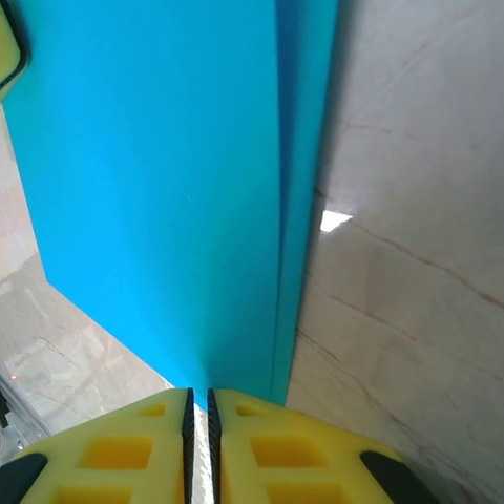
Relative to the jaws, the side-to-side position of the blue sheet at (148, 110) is 1 cm left.
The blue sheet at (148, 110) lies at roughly 7 cm from the camera.
